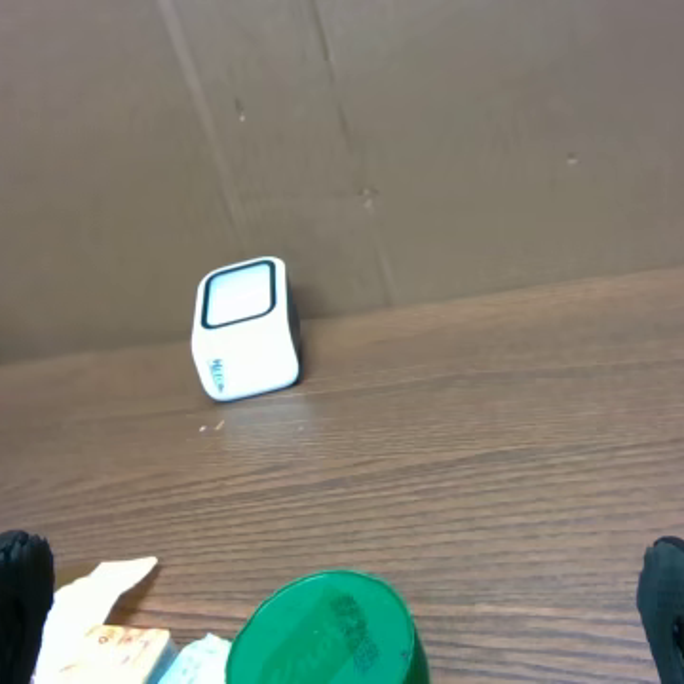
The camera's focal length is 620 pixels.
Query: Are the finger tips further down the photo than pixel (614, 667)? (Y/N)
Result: N.
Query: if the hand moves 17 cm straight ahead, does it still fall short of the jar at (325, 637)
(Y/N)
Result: N.
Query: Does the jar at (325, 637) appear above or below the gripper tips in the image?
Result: Below.
